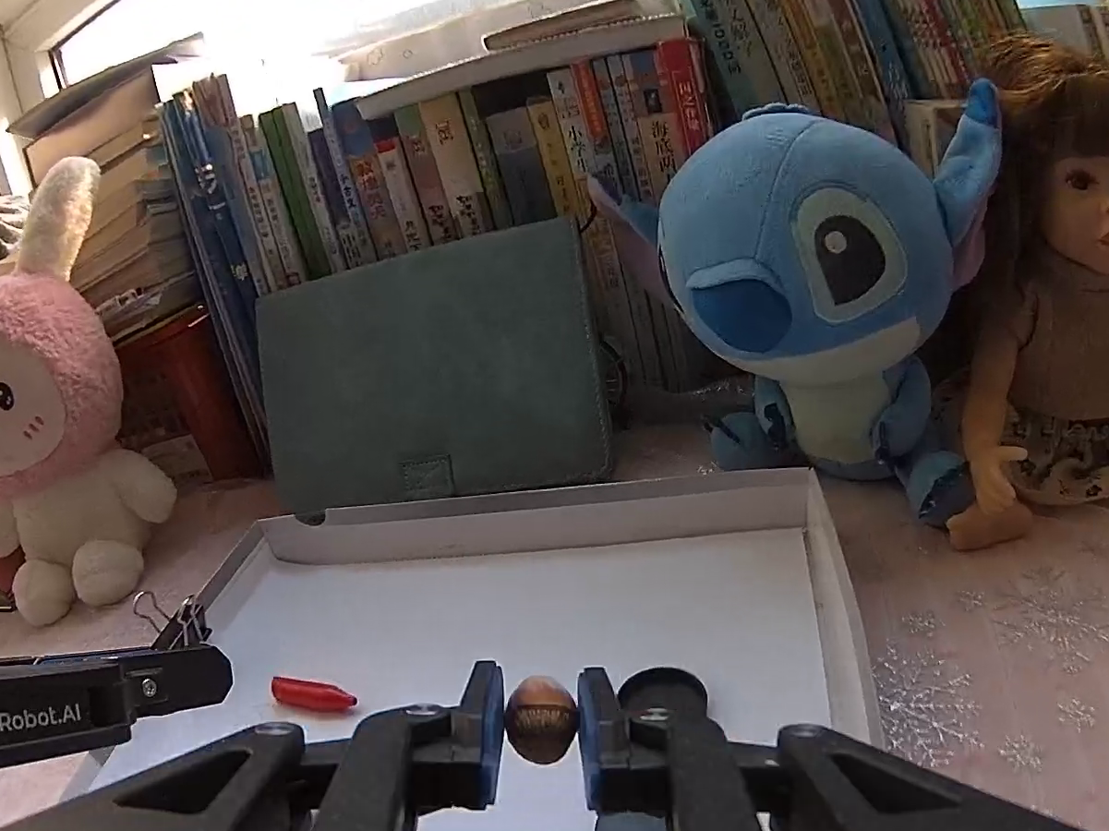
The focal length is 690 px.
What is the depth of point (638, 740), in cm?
9.7
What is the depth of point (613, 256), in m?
0.404
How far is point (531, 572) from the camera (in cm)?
33.0
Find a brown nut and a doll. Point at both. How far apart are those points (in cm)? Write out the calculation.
Brown nut: pixel (538, 711), depth: about 12.0 cm
Doll: pixel (1082, 311), depth: about 24.3 cm
Offset across the image: about 29.2 cm
Depth offset = 24.3 - 12.0 = 12.3 cm
Distance = sqrt(offset across the image^2 + depth offset^2) = sqrt(29.2^2 + 12.3^2) = 31.7 cm
